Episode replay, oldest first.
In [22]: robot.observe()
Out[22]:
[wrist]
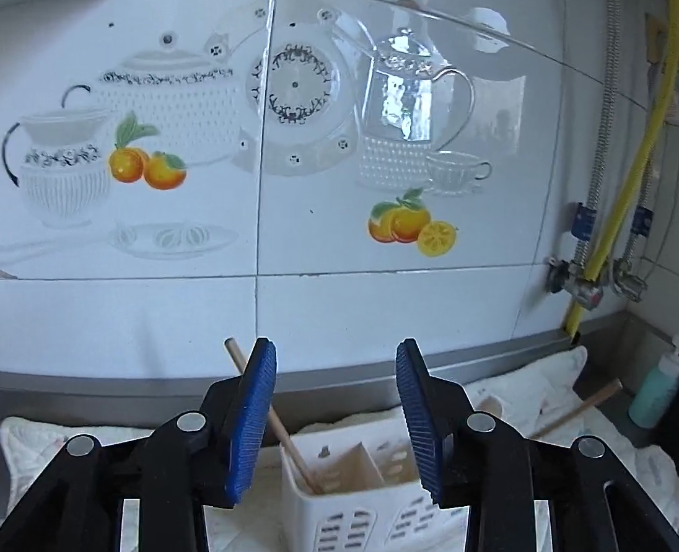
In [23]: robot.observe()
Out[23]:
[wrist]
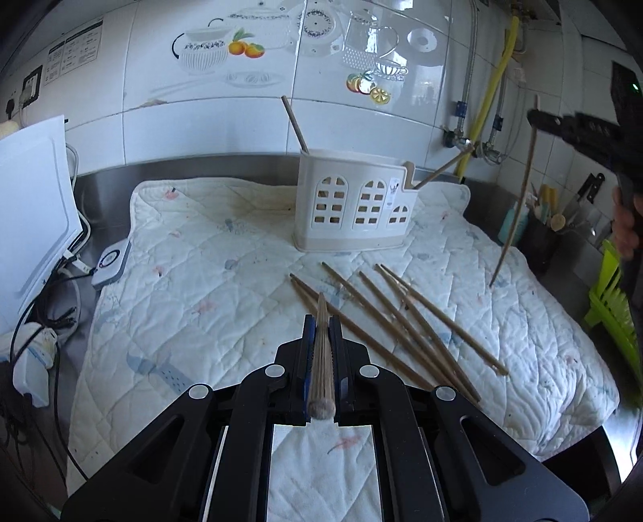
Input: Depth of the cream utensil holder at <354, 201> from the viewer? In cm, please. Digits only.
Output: 34
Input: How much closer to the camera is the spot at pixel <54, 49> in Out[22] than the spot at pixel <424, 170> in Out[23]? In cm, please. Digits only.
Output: 32
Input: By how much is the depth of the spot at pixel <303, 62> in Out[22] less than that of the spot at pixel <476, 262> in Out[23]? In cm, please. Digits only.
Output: 15
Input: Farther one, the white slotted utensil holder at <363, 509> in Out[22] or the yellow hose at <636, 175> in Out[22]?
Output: yellow hose
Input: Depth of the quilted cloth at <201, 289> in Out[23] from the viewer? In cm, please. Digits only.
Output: 27
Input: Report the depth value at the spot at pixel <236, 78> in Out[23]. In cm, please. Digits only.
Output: 33
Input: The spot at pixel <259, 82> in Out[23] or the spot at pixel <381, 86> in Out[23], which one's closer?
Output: spot at pixel <259, 82> in Out[23]
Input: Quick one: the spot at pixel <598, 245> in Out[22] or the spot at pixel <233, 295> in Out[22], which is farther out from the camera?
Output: spot at pixel <598, 245> in Out[22]
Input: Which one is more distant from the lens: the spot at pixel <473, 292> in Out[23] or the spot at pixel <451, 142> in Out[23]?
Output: spot at pixel <451, 142> in Out[23]
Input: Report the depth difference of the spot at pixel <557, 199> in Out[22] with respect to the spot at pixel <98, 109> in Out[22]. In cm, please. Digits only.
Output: 18
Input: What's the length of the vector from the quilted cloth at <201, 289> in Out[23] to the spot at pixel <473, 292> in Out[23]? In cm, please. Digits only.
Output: 39
